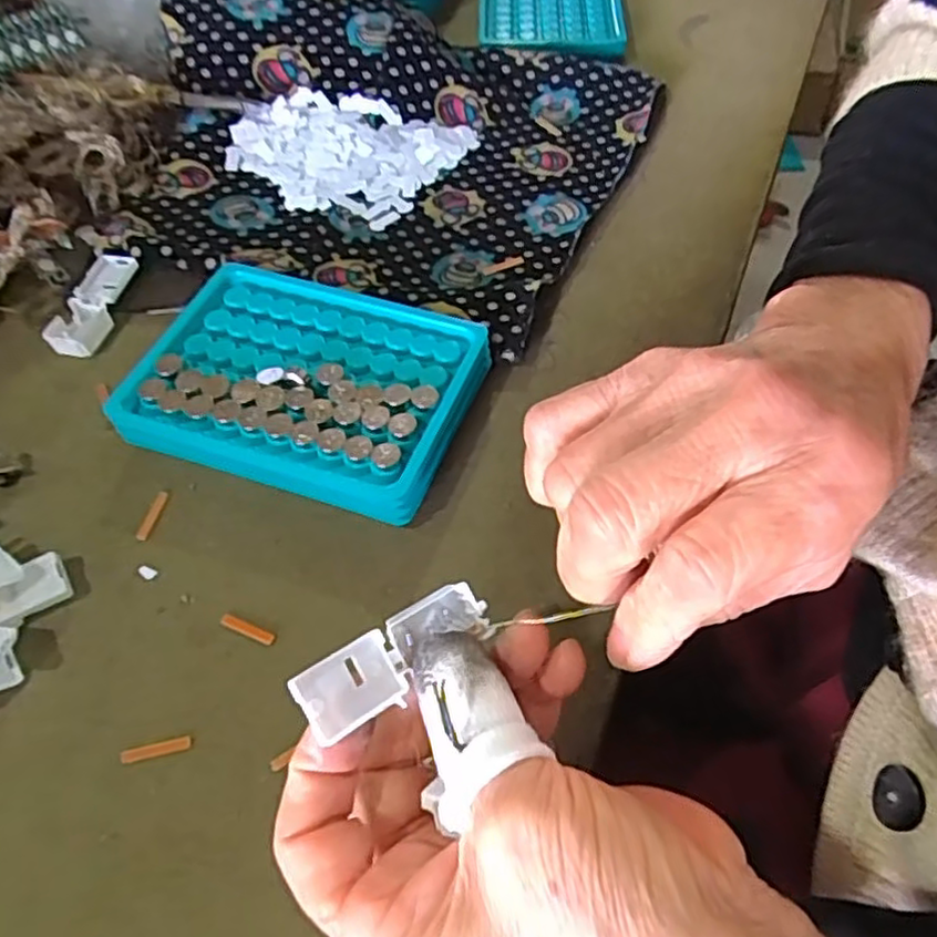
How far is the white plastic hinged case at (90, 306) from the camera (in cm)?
35.9
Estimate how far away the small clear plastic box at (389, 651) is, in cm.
20.4
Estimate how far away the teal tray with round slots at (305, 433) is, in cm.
32.4
